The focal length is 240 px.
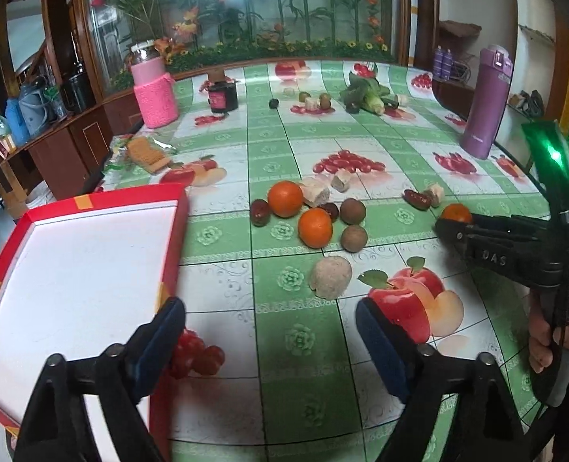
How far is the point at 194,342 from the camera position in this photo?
14.5 cm

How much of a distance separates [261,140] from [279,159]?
6.2 cm

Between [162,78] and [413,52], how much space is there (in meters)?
1.58

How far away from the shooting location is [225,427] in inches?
4.19

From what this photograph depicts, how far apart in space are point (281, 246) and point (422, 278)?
0.398ft

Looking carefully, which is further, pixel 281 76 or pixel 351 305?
pixel 281 76

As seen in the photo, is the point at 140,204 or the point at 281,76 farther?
the point at 281,76

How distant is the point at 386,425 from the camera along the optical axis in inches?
4.04

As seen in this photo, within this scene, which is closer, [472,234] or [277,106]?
[472,234]

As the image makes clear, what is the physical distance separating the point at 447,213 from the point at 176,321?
23.4cm

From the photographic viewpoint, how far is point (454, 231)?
17.0 centimetres

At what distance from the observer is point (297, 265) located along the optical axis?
0.19 m

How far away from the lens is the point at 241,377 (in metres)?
0.13

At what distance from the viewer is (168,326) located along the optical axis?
85 millimetres

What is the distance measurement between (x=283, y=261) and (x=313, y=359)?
0.08 metres

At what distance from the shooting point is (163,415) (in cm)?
10.0

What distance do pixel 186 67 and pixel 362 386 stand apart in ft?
4.60

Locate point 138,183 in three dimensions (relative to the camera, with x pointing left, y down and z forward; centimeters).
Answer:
(19.2, -6.4, 27.8)

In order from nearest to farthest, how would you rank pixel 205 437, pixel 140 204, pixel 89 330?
pixel 205 437
pixel 89 330
pixel 140 204

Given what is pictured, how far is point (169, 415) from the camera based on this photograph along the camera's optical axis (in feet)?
0.35

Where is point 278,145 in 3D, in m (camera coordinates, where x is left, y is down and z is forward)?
(0.008, -0.117, 0.321)

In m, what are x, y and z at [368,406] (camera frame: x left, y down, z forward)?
(-0.053, 0.106, 0.114)

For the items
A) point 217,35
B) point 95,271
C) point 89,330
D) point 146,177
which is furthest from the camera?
point 217,35
